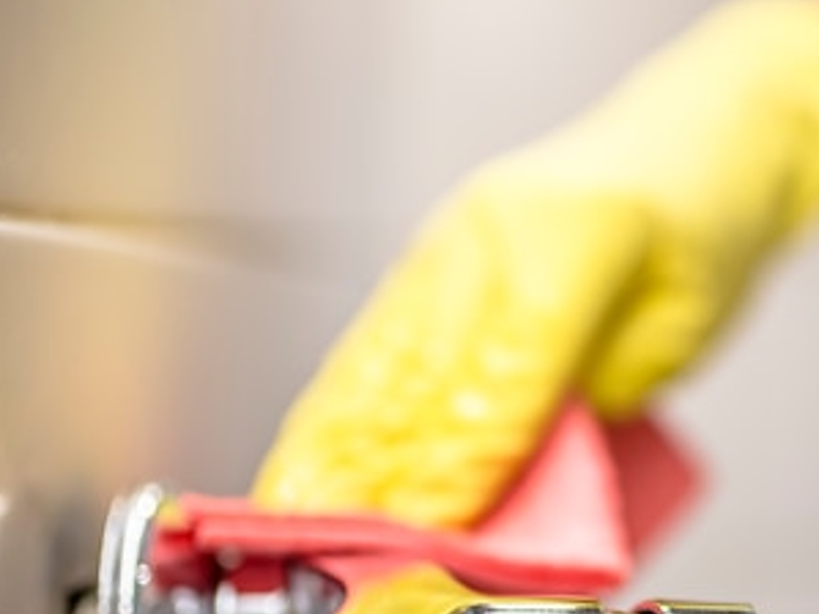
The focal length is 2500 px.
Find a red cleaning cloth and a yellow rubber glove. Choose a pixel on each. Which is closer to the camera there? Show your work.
Red cleaning cloth: at (497, 555), depth ≈ 53.9 cm
Yellow rubber glove: at (601, 256), depth ≈ 67.1 cm
Comparison: 53.9 < 67.1
Closer to the camera: red cleaning cloth
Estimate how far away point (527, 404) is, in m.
0.622
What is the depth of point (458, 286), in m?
0.655
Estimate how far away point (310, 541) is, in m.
0.514
